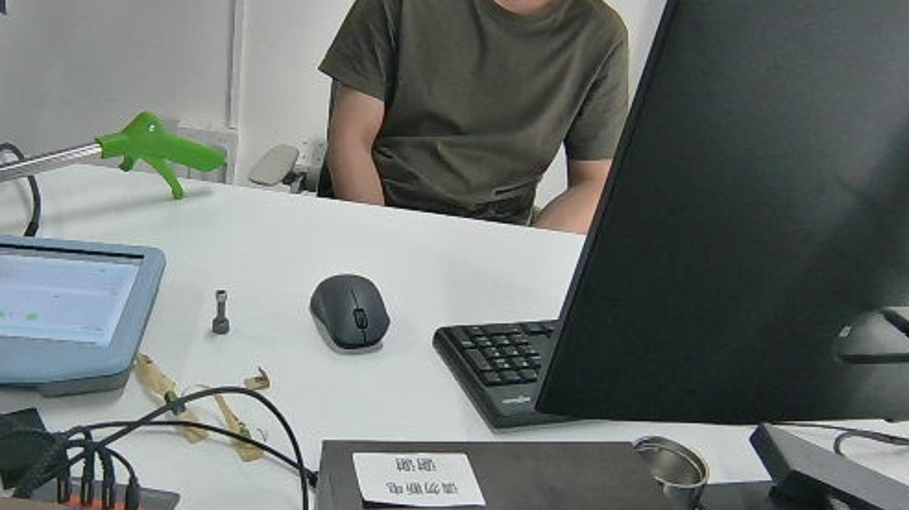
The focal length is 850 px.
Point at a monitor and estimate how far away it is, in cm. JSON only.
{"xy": [752, 274], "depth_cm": 47.4}
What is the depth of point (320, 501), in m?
0.580
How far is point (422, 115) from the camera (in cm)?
141.2
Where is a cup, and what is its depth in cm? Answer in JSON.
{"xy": [682, 473], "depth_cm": 64.2}
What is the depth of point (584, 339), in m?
0.490
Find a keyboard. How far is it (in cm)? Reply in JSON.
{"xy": [497, 359], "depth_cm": 78.6}
